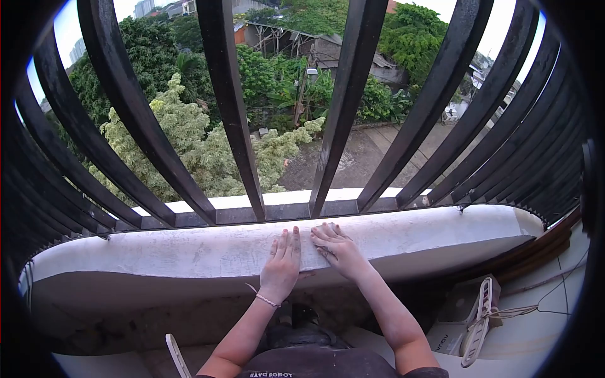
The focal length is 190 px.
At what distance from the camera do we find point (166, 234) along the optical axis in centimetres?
43.7

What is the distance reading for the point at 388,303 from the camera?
31.4cm

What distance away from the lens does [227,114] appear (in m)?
0.159

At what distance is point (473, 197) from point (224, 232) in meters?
0.789

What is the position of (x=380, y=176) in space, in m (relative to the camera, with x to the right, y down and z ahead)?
(0.143, -0.021, 0.322)

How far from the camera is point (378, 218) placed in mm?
502

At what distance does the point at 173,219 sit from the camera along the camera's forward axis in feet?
1.245

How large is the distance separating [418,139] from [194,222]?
0.455m

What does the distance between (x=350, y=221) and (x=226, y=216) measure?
307 millimetres

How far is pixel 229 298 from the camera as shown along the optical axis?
1.717 m

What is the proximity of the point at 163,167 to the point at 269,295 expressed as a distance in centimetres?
32.5

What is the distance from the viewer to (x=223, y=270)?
0.402 m

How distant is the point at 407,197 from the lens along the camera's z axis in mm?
397

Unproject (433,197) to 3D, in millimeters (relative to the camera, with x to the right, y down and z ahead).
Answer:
(366, 23, 439)

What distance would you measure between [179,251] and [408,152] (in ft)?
1.782

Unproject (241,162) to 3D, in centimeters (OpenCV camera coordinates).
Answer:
(-6.9, -3.1, 22.1)

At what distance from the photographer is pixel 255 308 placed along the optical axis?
0.350m
